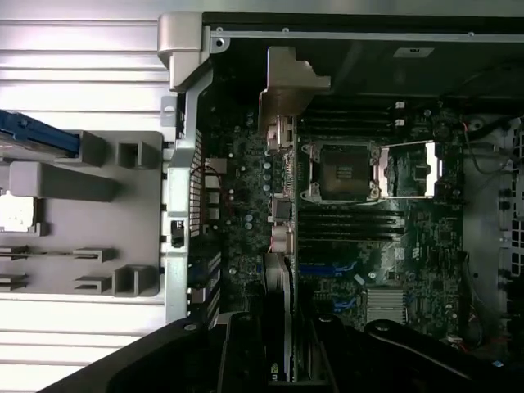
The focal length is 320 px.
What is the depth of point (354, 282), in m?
0.380
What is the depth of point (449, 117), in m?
0.383
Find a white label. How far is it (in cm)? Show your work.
Location: (403, 52)
Edges: (395, 52), (431, 52)
Apparent span = 431 - 395 = 36 px
Actual span ~ 3.0 cm
Distance = focal length * actual span / apparent span = 320 * 3.0 / 36 = 26.7 cm
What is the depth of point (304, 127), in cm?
38.6
